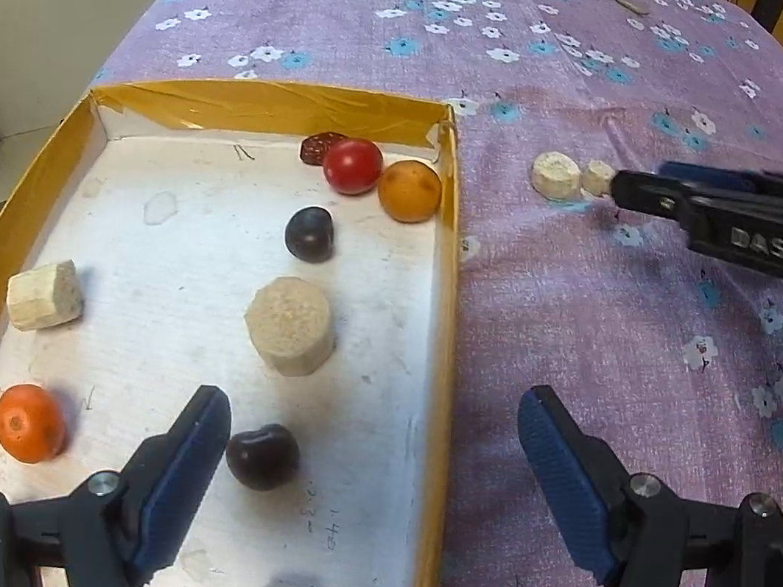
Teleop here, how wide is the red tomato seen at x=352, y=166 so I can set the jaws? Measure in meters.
The breadth of the red tomato seen at x=352, y=166 is about 0.031 m.

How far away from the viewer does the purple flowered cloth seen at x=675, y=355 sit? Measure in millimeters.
The camera is separated from the purple flowered cloth seen at x=675, y=355 by 193 mm.

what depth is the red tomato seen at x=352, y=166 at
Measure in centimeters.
In camera coordinates, the red tomato seen at x=352, y=166 has a depth of 22.6 cm.

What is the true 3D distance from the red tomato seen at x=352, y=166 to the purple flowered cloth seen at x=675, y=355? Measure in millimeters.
The direct distance between the red tomato seen at x=352, y=166 and the purple flowered cloth seen at x=675, y=355 works out to 196 mm.

